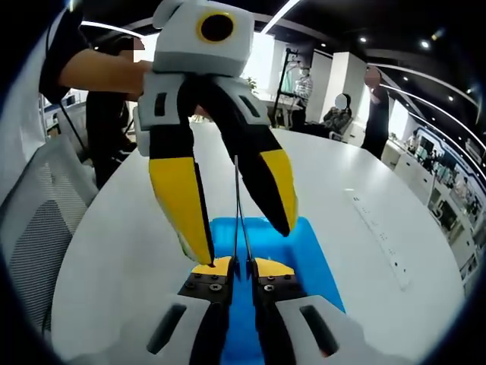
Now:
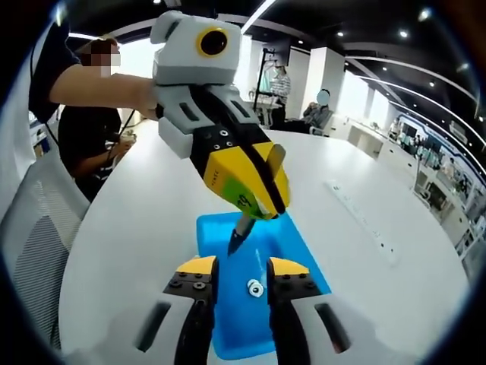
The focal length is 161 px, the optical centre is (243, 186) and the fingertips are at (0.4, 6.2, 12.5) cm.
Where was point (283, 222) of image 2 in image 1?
[302, 231]
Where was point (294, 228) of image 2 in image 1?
[314, 239]
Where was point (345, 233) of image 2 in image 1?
[362, 248]
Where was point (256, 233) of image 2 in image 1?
[272, 240]
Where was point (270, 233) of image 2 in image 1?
[287, 241]
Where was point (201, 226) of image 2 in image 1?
[217, 230]
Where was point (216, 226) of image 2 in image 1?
[233, 230]
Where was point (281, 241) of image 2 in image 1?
[297, 250]
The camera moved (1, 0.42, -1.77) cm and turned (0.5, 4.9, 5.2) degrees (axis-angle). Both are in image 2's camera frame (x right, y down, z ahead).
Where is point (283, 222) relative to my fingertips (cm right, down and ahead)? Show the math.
In image 1: (302, 231)
Lens distortion: small
Without the rotation = (302, 231) rotated by (-0.5, -4.9, -5.2) degrees = (291, 226)
Shift in x = 291 - 283 = 8 px, too small to triangulate
Estimated depth ~ 21.5 cm
Right of the camera ~ 5.6 cm
Down from the camera ~ 5.1 cm
Offset = (right, down, depth) - fingertips = (5.6, 5.1, 21.5) - (0.4, 6.2, 12.5) = (5.2, -1.1, 9.0) cm
Would the fingertips close on that exact spot? no
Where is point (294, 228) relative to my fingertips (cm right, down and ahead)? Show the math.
In image 1: (314, 239)
Lens distortion: too large to triangulate
Estimated depth ~ 19.3 cm
Right of the camera ~ 6.5 cm
Down from the camera ~ 5.4 cm
Offset = (right, down, depth) - fingertips = (6.5, 5.4, 19.3) - (0.4, 6.2, 12.5) = (6.1, -0.8, 6.8) cm
Would the fingertips close on that exact spot? no
